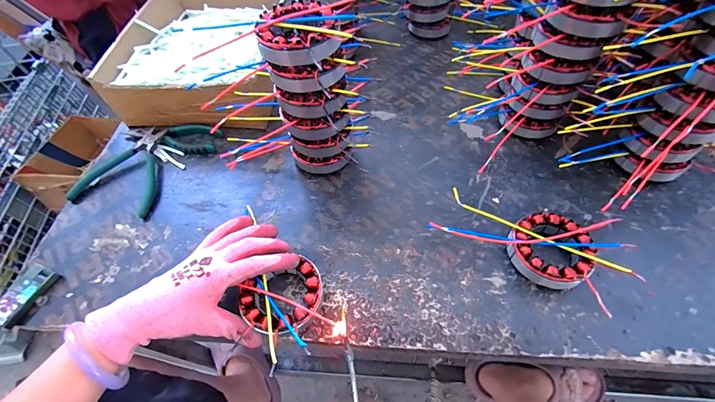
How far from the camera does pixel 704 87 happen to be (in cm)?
34.3

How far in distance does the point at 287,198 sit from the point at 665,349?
449 mm

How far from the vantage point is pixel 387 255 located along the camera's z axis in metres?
0.397

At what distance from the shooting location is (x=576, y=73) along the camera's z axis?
0.401 metres

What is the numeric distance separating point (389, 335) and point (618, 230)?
12.50 inches

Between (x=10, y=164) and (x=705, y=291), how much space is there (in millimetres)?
1459

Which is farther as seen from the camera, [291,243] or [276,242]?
[291,243]

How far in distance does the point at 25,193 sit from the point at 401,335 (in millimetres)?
1073

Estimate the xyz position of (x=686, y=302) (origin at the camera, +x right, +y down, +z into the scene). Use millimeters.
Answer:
(354, 110, 351)

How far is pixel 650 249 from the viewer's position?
38.8 centimetres

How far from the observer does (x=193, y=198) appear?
450mm

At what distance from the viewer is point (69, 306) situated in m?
0.369

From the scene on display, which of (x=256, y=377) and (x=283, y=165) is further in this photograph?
(x=256, y=377)

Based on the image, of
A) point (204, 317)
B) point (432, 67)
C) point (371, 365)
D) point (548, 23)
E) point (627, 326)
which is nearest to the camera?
point (204, 317)

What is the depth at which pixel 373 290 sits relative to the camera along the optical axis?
372 millimetres

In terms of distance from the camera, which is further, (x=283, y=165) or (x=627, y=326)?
(x=283, y=165)

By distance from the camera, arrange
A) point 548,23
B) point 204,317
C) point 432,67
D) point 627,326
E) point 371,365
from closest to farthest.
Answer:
1. point 204,317
2. point 627,326
3. point 548,23
4. point 432,67
5. point 371,365

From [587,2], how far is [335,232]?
1.218 ft

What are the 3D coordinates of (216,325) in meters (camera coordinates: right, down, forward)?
(-0.136, 0.119, 0.312)

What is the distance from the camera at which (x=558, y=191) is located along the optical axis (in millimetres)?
442

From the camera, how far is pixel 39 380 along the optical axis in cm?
25.5

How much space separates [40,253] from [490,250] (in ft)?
1.814

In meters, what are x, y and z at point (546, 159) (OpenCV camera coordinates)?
(0.276, -0.060, 0.474)
